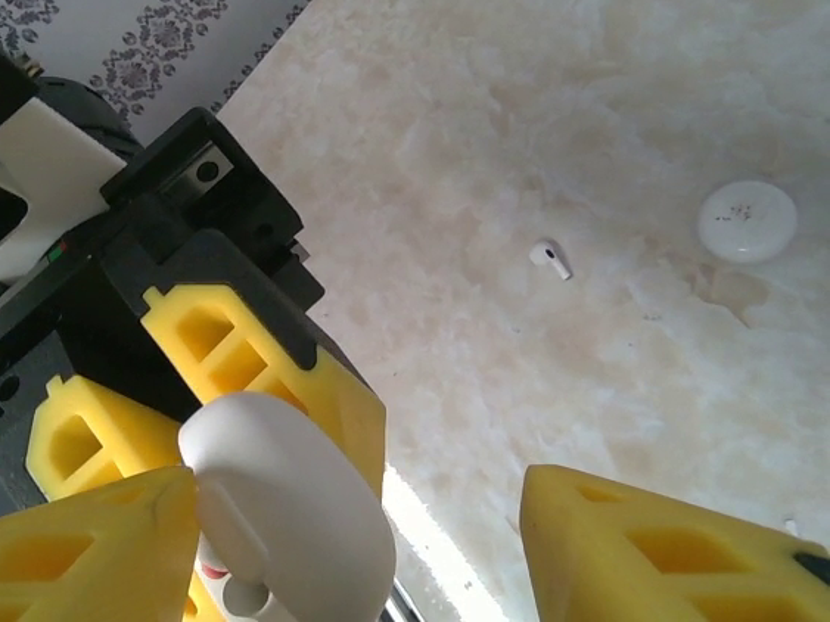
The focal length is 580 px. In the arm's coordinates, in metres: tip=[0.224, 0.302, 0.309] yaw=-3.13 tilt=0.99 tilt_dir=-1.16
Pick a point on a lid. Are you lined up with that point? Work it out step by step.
Lid: at (292, 506)
Where the gripper would land, going straight down: (362, 493)
Offset right in the picture ≈ -0.005 m
Offset up in the picture ≈ -0.002 m
Picture right, in the arm's axes = (cos(yaw), sin(yaw)) = (cos(-3.13), sin(-3.13)) = (-1.000, -0.012)
Picture up, in the arm's axes = (-sin(yaw), cos(yaw)) = (0.012, -1.000)
Move = offset right × picture right + offset up × picture up = -0.005 × (-1.000, -0.012) + (-0.002) × (0.012, -1.000) = (0.005, 0.002) m
Goal = tip + move = (0.224, 0.302) + (0.005, 0.002) = (0.229, 0.304) m
Length of the move = √(0.005² + 0.002²) = 0.005 m
Lined up (within 0.02 m)? 0.005 < 0.02, so yes
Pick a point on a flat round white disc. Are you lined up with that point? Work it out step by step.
Flat round white disc: at (748, 221)
Where the gripper would land, going straight down: (362, 493)
Offset right in the picture ≈ 0.095 m
Offset up in the picture ≈ 0.156 m
Picture right, in the arm's axes = (cos(yaw), sin(yaw)) = (cos(-3.13), sin(-3.13)) = (-1.000, -0.012)
Picture up, in the arm's axes = (-sin(yaw), cos(yaw)) = (0.012, -1.000)
Move = offset right × picture right + offset up × picture up = 0.095 × (-1.000, -0.012) + 0.156 × (0.012, -1.000) = (-0.093, -0.157) m
Goal = tip + move = (0.224, 0.302) + (-0.093, -0.157) = (0.131, 0.145) m
Length of the move = √((-0.093)² + (-0.157)²) = 0.182 m
Lined up (within 0.02 m)? 0.182 ≥ 0.02, so no
